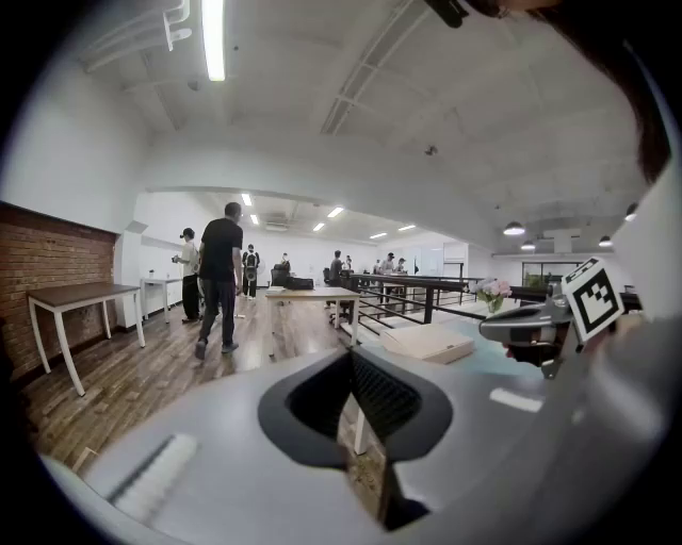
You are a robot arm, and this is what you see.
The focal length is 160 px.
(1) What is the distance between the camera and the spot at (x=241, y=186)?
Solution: 1.88 meters
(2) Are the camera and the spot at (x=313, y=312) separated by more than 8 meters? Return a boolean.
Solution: false
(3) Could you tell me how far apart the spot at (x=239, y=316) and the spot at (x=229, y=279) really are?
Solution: 1.64 meters
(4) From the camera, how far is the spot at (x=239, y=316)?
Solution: 2.80 meters
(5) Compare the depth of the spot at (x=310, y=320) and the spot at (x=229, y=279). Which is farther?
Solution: the spot at (x=310, y=320)
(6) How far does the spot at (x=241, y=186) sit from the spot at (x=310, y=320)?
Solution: 2.56 meters
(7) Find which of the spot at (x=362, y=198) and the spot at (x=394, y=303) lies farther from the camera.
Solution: the spot at (x=394, y=303)
